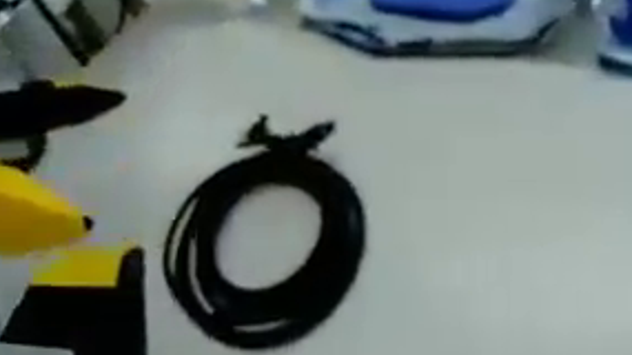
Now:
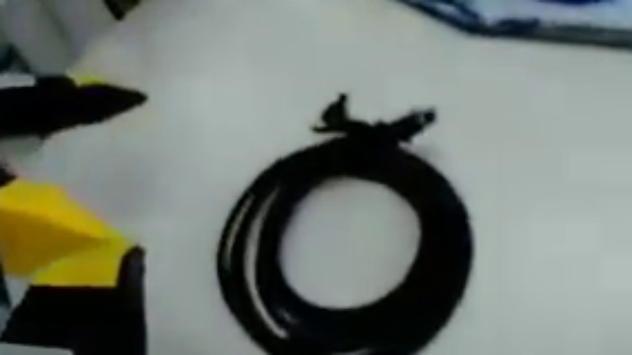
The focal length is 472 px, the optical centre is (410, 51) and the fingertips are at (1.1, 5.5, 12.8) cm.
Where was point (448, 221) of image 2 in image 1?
[344, 212]
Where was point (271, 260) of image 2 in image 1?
[208, 257]
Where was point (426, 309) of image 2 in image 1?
[324, 290]
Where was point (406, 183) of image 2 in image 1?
[314, 184]
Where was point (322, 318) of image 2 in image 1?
[244, 298]
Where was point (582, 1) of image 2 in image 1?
[472, 18]
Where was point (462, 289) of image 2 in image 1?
[354, 272]
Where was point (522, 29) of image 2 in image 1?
[419, 49]
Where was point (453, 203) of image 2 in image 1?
[349, 198]
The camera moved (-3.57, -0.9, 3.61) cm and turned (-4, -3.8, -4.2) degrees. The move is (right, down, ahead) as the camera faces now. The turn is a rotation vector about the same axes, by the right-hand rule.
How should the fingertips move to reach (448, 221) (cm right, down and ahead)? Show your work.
Match in image 1: (344, 212)
Lens distortion: too large to triangulate
Depth by eye ≈ 17.3 cm
Right of the camera ≈ 1.5 cm
Down from the camera ≈ 6.5 cm
Offset = (right, down, depth) − fingertips = (1.5, 6.5, 17.3) − (1.1, 5.5, 12.8) = (0.4, 1.0, 4.5) cm
Between the fingers? no
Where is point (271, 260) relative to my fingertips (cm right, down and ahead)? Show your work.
Match in image 1: (208, 257)
Lens distortion: too large to triangulate
Depth by eye ≈ 18.0 cm
Right of the camera ≈ -5.9 cm
Down from the camera ≈ 8.9 cm
Offset = (right, down, depth) − fingertips = (-5.9, 8.9, 18.0) − (1.1, 5.5, 12.8) = (-7.0, 3.4, 5.2) cm
Between the fingers? no
